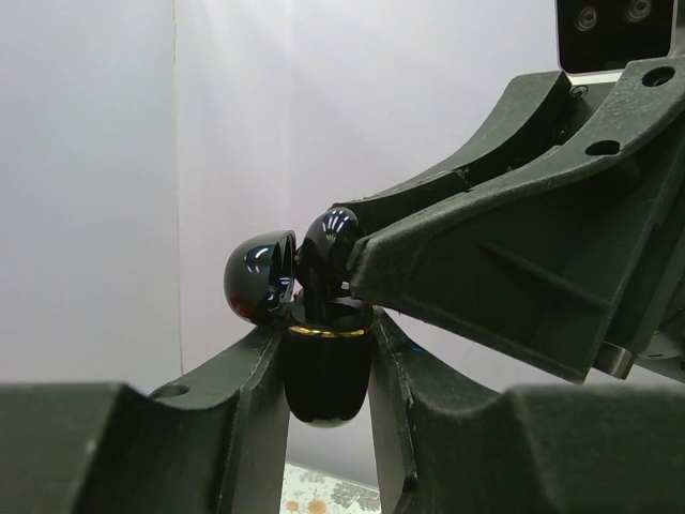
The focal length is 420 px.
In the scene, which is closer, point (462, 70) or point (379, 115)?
point (462, 70)

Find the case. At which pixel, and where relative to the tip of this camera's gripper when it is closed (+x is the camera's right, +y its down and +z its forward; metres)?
(326, 381), offset (0.000, 0.013, -0.041)

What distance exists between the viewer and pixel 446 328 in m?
0.10

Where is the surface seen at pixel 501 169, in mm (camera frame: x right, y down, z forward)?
(56, -31, 140)

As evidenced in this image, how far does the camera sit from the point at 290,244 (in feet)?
0.36

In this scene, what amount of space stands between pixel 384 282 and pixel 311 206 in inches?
24.99

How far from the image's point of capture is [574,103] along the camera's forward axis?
0.503 ft

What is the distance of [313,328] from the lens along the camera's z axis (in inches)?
4.19

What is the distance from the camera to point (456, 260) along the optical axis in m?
0.10

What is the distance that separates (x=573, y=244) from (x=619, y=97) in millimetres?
46

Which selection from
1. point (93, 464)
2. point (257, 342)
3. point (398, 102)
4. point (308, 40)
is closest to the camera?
point (93, 464)

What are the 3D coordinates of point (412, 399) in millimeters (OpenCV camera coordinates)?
(13, 23, 69)

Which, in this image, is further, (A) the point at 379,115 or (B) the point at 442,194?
(A) the point at 379,115

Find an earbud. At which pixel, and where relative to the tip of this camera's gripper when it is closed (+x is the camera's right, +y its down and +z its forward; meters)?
[330,241], offset (0.000, -0.023, -0.045)

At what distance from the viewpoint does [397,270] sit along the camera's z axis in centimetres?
9.4

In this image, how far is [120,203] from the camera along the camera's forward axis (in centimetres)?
72.6

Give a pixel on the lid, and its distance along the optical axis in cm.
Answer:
(260, 281), 9.8 cm

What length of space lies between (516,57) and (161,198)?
0.65m

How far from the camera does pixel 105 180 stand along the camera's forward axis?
696 millimetres

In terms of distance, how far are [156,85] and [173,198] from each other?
0.21 meters
